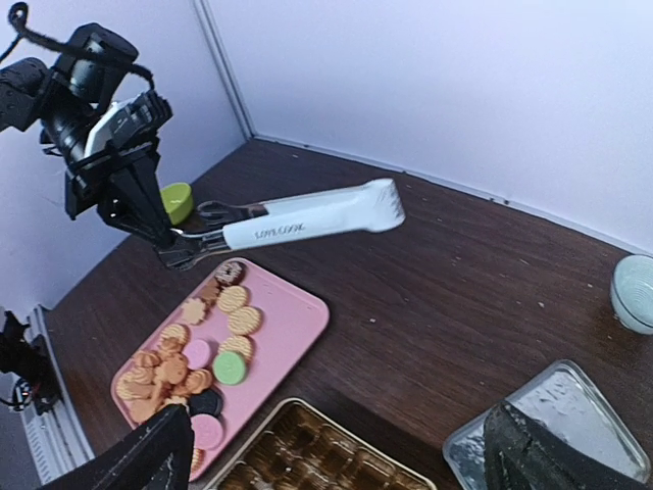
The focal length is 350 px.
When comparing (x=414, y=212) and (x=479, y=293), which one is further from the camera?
(x=414, y=212)

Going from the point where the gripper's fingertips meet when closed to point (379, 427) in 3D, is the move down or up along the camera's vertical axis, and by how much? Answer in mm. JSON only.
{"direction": "down", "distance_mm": 145}

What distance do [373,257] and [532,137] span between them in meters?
0.303

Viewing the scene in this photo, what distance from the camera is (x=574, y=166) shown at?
0.415 meters

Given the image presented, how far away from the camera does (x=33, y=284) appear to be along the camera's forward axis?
1.926ft

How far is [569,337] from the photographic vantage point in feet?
1.134

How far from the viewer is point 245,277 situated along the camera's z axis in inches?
20.92

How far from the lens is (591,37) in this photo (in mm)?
287

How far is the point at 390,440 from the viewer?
0.324 m

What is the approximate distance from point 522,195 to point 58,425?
865 mm

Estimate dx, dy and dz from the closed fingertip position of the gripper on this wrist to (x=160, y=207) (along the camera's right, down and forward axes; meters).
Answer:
(-0.149, -0.085, 0.182)

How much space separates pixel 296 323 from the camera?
17.87 inches

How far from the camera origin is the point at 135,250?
0.656 m

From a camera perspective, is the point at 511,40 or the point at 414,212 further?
the point at 414,212

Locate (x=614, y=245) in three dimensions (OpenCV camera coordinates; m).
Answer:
(0.443, 0.005, 0.416)

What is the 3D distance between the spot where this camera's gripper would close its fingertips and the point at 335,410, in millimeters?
302

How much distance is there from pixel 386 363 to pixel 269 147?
618 millimetres

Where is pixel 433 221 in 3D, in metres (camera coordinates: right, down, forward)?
(0.161, -0.034, 0.534)

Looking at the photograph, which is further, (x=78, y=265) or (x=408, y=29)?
(x=78, y=265)

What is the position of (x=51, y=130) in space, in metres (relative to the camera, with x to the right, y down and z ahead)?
(-0.276, -0.111, 0.250)

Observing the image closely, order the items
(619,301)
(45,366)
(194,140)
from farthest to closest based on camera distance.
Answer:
(194,140) > (45,366) > (619,301)

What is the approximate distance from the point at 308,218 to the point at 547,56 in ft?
1.305

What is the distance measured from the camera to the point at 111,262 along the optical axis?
0.651 metres

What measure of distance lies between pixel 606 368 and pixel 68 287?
1.027 metres

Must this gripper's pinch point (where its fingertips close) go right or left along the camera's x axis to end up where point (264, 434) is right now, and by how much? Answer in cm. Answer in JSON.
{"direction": "left", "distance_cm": 6.8}

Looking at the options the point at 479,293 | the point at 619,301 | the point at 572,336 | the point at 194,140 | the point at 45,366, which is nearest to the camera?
the point at 619,301
